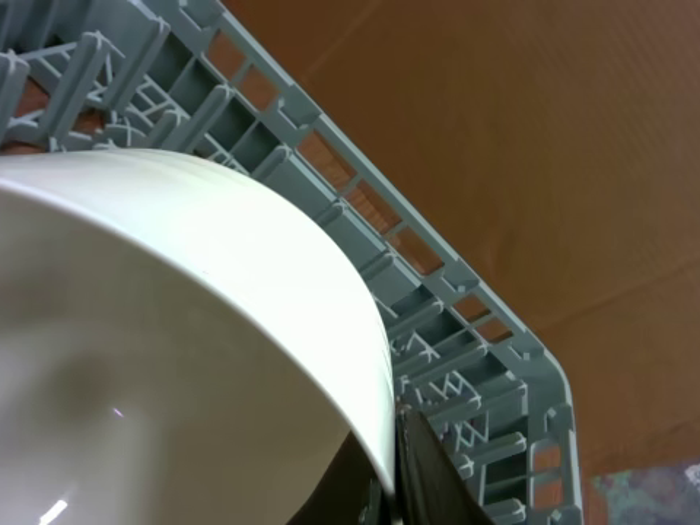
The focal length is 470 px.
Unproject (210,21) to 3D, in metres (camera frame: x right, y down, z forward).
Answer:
(-0.097, -0.170, 0.340)

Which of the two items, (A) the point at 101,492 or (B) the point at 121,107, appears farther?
(B) the point at 121,107

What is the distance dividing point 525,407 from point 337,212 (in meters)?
0.245

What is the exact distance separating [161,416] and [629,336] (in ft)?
1.606

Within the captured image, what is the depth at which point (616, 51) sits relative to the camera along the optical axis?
0.389 meters

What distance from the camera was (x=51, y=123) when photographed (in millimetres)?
286

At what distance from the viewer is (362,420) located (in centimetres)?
7.1

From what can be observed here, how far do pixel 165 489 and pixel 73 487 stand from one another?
22 millimetres

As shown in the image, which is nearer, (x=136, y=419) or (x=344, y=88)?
(x=136, y=419)

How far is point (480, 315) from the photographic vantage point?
0.414 metres

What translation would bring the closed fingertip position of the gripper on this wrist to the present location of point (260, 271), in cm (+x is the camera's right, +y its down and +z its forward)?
(-2.2, -3.3, -1.8)

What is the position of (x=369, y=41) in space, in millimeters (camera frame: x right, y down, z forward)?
(21, -226, 482)

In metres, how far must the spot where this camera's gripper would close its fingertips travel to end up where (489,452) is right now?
0.290

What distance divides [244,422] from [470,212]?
0.416 m

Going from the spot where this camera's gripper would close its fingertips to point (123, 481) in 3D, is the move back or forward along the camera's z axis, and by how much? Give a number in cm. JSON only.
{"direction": "forward", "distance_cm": 3.6}

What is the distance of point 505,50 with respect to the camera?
0.429 m

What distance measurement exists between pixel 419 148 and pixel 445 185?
49 mm

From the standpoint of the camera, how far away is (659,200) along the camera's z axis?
1.367ft

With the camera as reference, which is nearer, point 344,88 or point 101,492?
point 101,492

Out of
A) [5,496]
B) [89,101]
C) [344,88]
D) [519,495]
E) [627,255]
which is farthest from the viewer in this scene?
[344,88]

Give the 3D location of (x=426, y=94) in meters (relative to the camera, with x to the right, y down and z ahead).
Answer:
(0.079, -0.172, 0.477)

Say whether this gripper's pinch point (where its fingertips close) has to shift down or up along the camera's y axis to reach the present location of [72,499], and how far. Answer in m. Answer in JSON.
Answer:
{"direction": "down", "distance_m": 0.026}

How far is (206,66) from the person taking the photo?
0.356 m

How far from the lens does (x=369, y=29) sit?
18.81 inches

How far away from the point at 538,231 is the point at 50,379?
45.0cm

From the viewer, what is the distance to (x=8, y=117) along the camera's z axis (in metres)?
0.236

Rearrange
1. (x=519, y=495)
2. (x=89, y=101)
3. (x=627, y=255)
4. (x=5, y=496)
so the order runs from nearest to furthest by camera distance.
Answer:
(x=5, y=496) → (x=89, y=101) → (x=519, y=495) → (x=627, y=255)
